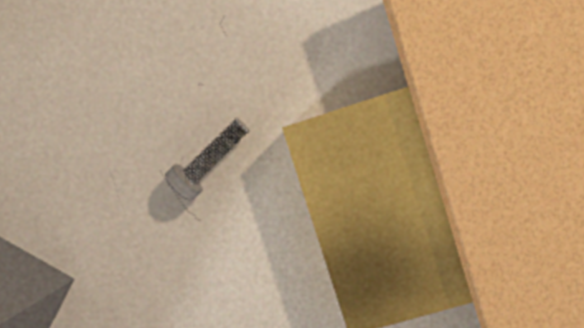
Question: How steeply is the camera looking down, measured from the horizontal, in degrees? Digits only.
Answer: 82

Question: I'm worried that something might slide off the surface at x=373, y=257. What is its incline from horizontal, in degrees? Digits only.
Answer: 0

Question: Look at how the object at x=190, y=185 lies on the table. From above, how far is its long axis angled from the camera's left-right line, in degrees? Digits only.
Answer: 44

